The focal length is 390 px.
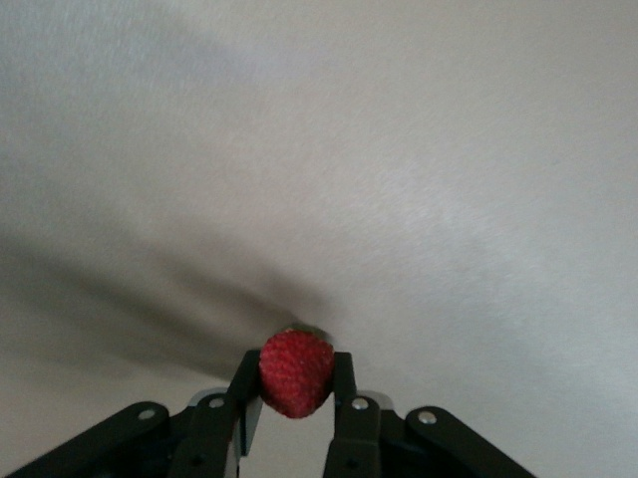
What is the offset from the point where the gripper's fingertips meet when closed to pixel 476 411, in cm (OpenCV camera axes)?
(8.3, 1.8, 1.7)

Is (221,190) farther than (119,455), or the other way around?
(221,190)

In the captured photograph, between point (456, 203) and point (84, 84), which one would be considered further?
point (456, 203)

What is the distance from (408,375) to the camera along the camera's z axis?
17.1cm

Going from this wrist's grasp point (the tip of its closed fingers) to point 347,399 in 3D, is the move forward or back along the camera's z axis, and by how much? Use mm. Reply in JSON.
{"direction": "back", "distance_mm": 43}

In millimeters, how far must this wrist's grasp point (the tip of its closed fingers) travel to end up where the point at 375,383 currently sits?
34

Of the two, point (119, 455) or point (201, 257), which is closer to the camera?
point (119, 455)

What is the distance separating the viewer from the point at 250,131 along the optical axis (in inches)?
5.37

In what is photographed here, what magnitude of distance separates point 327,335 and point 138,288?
76mm

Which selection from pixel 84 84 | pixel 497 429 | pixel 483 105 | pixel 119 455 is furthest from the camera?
pixel 497 429

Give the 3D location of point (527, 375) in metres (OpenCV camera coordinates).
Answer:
(0.097, 0.063, 0.181)

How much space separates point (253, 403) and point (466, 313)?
0.096 meters

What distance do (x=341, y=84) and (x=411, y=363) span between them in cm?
11.9

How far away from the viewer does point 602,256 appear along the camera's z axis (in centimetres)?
17.3

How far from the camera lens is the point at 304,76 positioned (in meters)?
0.135

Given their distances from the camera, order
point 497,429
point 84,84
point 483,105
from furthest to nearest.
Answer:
point 497,429, point 483,105, point 84,84

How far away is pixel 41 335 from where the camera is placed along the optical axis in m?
0.141

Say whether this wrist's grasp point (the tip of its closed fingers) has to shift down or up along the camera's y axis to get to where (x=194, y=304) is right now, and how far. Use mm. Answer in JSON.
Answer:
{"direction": "up", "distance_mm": 39}

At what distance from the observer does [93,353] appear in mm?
146

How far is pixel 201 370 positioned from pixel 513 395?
0.144m

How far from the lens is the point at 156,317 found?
0.480ft

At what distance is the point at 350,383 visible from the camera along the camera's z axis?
0.439ft

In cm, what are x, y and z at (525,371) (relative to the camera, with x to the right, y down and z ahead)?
(9.6, 6.1, 18.1)

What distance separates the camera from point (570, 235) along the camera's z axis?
6.59 inches

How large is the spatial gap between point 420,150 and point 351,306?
67 mm

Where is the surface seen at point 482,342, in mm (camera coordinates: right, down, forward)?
(72, 44, 173)

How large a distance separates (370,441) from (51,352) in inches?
4.86
